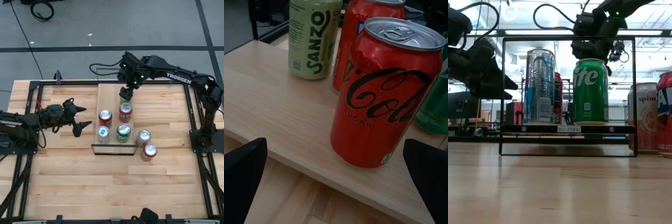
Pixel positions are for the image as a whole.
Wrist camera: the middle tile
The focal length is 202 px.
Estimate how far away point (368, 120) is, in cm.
15.1
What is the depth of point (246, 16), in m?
2.831
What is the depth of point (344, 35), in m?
0.237
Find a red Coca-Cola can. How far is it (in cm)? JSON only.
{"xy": [386, 93], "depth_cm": 13.3}
